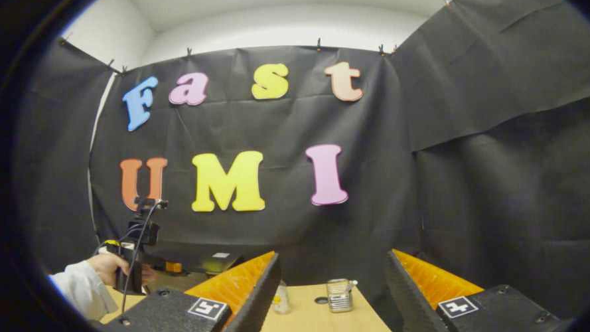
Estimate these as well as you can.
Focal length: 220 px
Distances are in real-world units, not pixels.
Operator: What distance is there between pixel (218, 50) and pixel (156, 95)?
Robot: About 47.0 centimeters.
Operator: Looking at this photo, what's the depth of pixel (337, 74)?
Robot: Estimated at 103.0 centimeters.
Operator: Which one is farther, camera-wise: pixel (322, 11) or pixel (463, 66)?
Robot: The farther one is pixel (322, 11).
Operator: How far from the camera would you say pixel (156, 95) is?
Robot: Depth: 98.6 centimeters.
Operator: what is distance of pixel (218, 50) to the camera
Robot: Roughly 106.7 centimeters.
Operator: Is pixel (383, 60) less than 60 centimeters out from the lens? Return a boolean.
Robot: false
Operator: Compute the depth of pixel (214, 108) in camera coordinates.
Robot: 100.0 centimeters or so.
